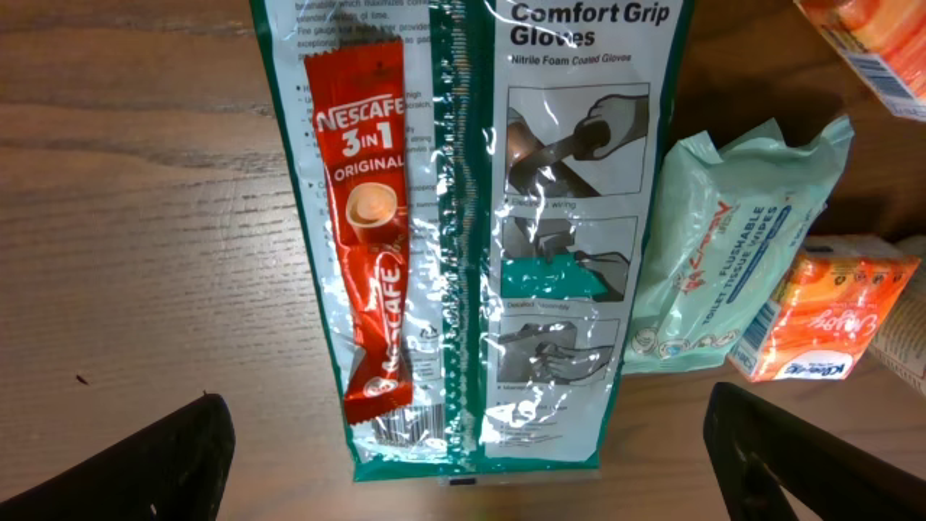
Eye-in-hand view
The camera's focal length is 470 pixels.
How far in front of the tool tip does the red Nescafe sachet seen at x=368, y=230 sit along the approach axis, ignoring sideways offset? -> That'd be 8.4cm.
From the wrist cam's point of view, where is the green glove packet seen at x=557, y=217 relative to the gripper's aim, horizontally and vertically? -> Just 3.7cm to the right and 1.2cm up.
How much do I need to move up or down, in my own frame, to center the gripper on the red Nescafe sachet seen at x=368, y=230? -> Estimate: 1.1cm up.
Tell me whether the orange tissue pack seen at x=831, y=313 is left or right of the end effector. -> Right.
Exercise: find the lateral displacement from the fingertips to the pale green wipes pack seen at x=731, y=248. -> That's 10.6cm to the right.
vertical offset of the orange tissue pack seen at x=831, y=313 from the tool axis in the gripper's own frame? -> It's 3.9cm down.
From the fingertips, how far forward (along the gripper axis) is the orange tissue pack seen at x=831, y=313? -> The orange tissue pack seen at x=831, y=313 is 11.0cm ahead.
